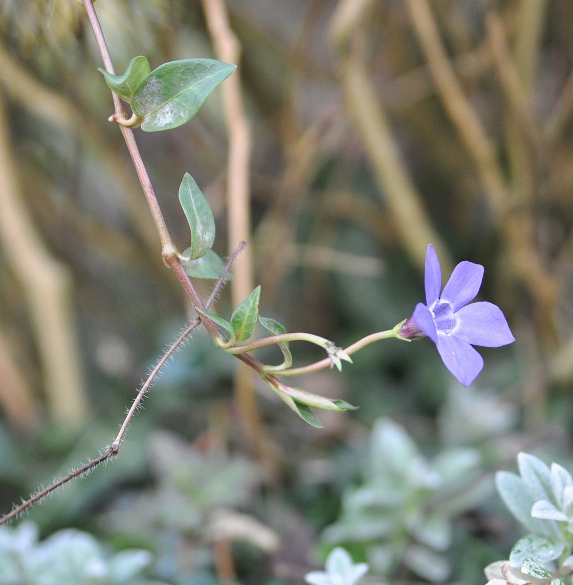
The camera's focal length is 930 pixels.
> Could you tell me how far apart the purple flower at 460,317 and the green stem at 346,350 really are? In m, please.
0.031 meters.
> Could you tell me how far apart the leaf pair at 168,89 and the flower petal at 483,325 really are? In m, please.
0.090 meters.
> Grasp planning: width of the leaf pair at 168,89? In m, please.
0.015 meters.
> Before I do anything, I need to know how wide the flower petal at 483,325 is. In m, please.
0.010 meters.
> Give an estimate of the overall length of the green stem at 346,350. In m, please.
0.028 meters.
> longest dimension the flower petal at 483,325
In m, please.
0.015 meters.
